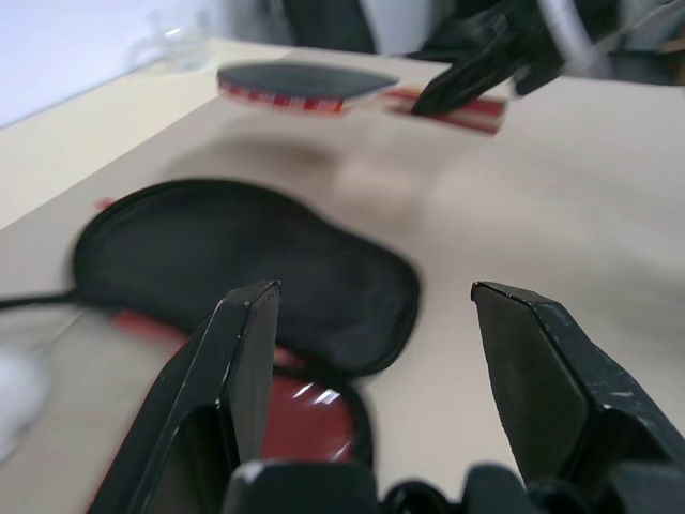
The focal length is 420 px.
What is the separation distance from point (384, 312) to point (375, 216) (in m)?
0.101

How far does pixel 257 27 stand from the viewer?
2.713 feet

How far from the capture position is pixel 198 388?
0.198 ft

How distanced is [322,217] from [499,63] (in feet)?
0.527

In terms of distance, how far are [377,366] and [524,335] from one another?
0.520ft

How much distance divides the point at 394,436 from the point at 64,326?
0.664 feet

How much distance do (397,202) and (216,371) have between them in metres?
0.298

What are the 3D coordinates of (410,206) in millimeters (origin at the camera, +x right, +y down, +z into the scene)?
(56, -43, 344)

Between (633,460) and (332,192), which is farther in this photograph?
(332,192)

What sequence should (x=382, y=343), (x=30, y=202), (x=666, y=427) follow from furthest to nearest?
(x=30, y=202), (x=382, y=343), (x=666, y=427)

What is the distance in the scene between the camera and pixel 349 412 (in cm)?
20.6

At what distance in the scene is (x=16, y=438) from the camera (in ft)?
0.664

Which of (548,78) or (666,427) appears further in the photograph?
(548,78)

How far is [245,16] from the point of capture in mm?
800

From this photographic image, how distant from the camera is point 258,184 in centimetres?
36.2

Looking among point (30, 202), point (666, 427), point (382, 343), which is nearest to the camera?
point (666, 427)

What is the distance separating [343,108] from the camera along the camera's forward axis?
0.288 metres

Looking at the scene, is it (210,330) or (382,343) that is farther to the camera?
(382,343)

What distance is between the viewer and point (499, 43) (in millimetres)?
254

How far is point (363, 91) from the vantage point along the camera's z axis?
309 millimetres

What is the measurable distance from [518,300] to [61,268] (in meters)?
0.309

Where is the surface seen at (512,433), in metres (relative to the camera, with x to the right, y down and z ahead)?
(0.033, 0.034, 0.081)

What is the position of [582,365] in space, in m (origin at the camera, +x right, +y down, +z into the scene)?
(0.037, 0.016, 0.064)
